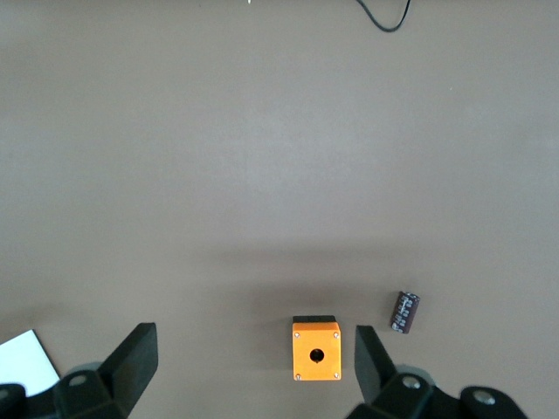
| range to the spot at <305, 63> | 21 inches |
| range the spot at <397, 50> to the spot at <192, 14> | 13 inches |
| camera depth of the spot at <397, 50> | 21 inches |
